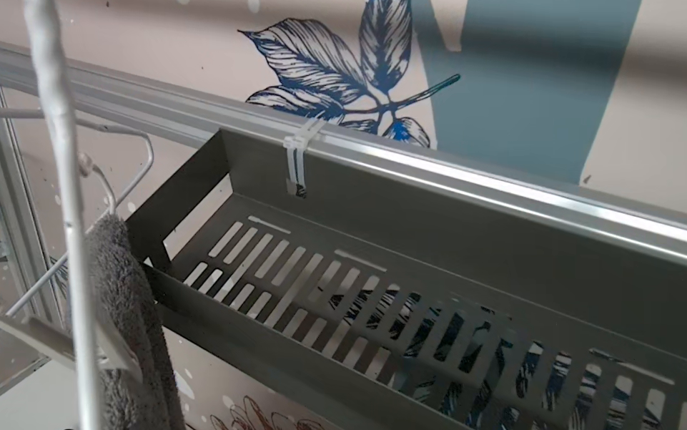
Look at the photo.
Measured from the camera, the point at (374,194) is 317 mm away.
The point at (159,120) and the point at (616,132) differ in depth, and the closer of them is the point at (616,132).
The estimated depth of the point at (327,208) from the camera is 342 mm.
The actual distance between the point at (327,208) and the point at (322,286) is close to 51 mm.
Relative to the camera, the point at (322,286) sits at a depth of 325 mm.
